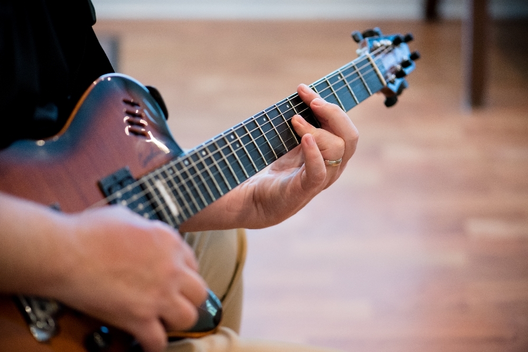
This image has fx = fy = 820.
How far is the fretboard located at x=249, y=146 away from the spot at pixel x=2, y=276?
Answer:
About 1.5 ft.
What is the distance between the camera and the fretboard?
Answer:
About 4.3 ft.
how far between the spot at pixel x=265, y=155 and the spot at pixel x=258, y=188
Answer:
About 0.4 ft.
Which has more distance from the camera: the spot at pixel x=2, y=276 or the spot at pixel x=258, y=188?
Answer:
The spot at pixel x=258, y=188.
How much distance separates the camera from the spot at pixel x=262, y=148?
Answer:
About 4.4 ft.
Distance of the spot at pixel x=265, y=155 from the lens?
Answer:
About 4.4 ft.
